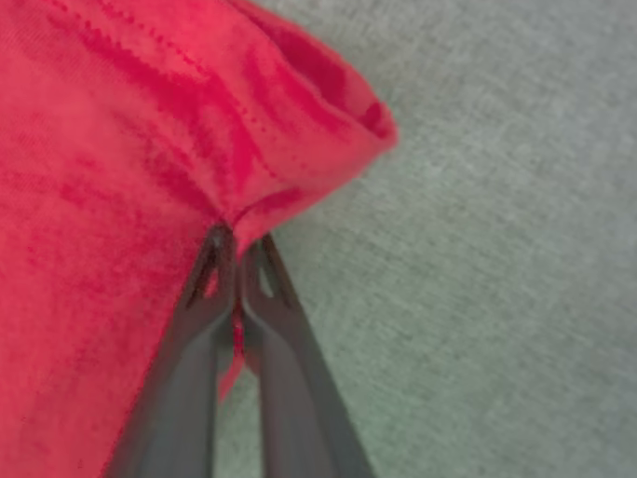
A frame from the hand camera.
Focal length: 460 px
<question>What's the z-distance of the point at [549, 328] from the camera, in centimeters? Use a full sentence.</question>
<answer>The point at [549, 328] is at a depth of 10.3 cm.</answer>
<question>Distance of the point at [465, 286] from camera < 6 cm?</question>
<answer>No.</answer>
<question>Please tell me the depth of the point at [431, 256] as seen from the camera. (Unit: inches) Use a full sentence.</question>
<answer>The depth of the point at [431, 256] is 3.6 in.</answer>
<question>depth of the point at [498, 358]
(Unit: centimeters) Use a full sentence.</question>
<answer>Measured from the camera, the point at [498, 358] is 10.1 cm away.</answer>
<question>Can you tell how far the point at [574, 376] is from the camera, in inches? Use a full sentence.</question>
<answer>The point at [574, 376] has a depth from the camera of 4.2 in.</answer>
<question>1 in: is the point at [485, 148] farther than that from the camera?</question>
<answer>Yes.</answer>
